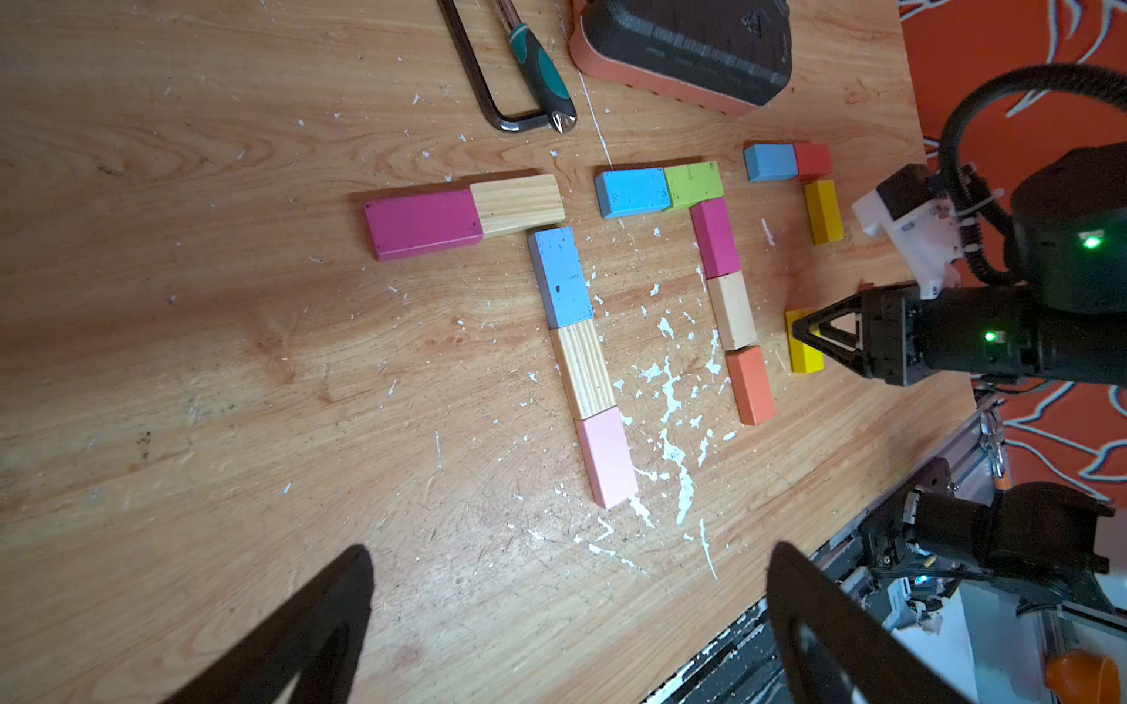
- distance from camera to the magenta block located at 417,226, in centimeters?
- 22.2 centimeters
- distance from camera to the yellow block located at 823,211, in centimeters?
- 40.3 centimeters
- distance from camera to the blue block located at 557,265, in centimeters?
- 26.1 centimeters
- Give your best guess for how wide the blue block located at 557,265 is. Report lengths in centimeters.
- 3.2 centimeters
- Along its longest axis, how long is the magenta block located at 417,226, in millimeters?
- 60 millimeters
